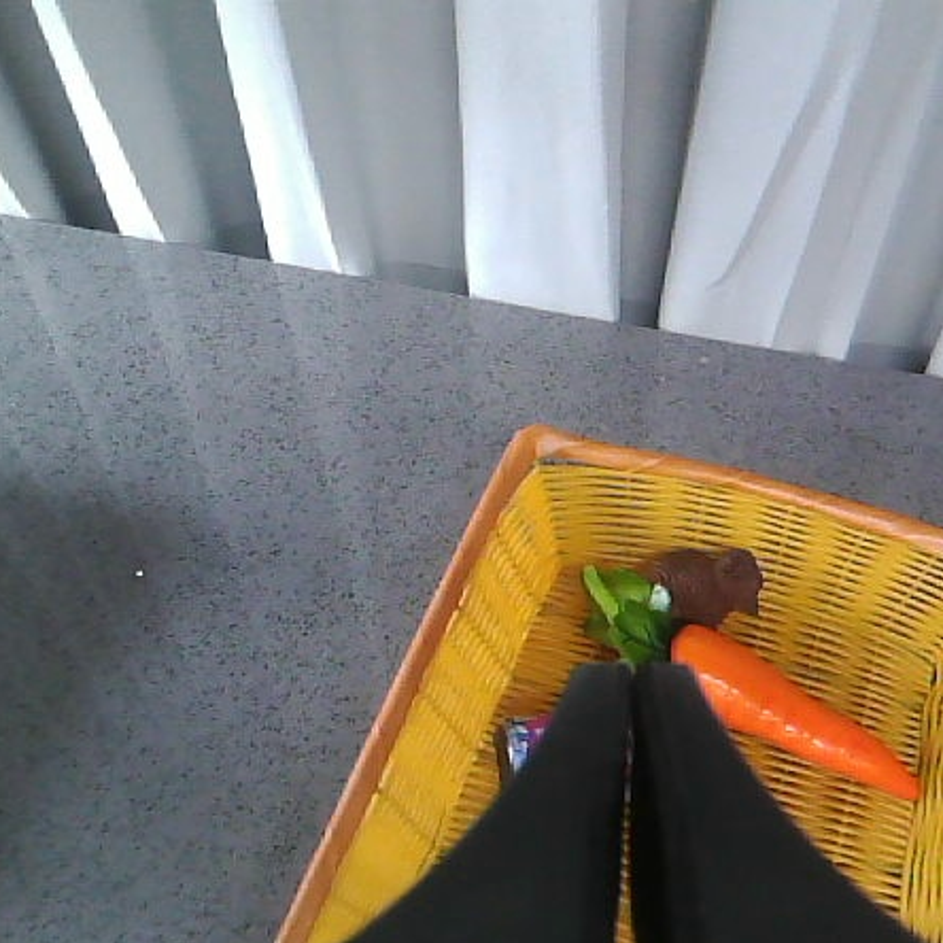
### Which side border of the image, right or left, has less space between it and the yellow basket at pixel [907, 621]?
Right.

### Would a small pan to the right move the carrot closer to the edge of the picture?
No.

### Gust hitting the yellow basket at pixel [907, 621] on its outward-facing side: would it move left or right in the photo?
Left.

